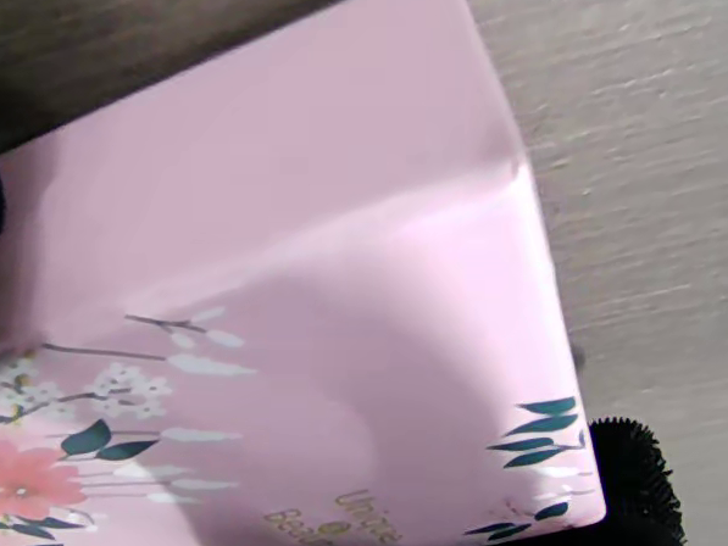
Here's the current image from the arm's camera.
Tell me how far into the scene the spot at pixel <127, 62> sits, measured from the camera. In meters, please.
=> Roughly 0.075 m.
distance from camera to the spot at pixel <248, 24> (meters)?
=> Roughly 0.074 m.
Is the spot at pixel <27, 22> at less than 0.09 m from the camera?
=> Yes.
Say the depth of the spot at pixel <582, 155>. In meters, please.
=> Roughly 0.094 m.
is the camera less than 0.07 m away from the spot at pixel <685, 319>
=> No.
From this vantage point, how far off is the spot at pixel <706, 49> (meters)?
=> Roughly 0.083 m.
